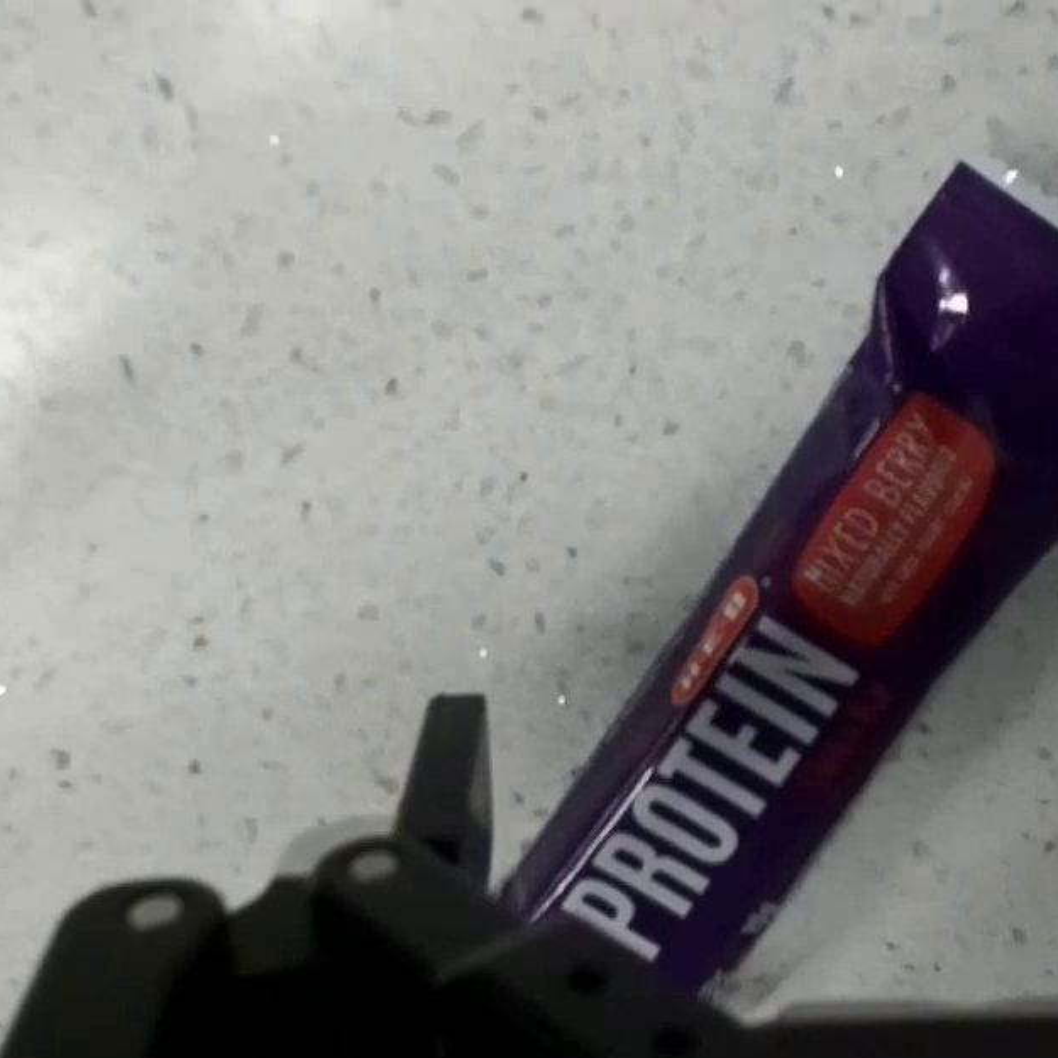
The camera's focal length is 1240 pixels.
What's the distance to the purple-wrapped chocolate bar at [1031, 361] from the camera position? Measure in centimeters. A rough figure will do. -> 17 centimeters
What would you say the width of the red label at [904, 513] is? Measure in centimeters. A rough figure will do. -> 2 centimeters
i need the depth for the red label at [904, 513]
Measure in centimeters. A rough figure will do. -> 18 centimeters
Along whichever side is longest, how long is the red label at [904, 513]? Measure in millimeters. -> 35 millimeters
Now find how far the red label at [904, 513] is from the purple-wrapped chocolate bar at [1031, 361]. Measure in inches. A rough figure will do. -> 1 inch
